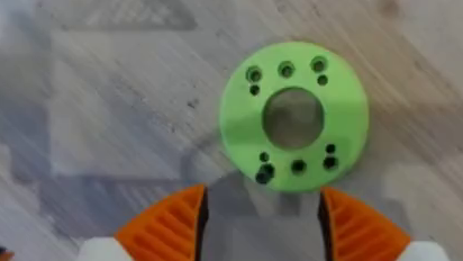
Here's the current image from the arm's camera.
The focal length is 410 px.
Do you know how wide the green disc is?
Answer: 8.7 centimetres
